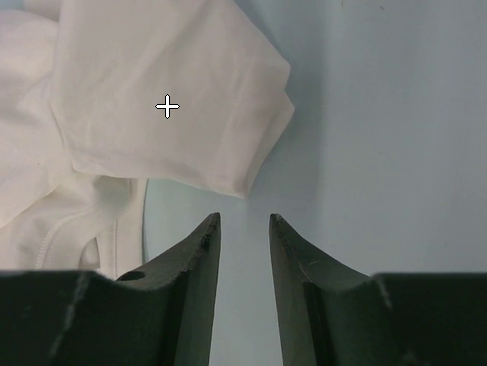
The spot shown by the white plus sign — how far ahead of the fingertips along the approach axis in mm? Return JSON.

{"answer_mm": 53}

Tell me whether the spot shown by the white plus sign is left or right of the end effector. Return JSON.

{"answer": "left"}

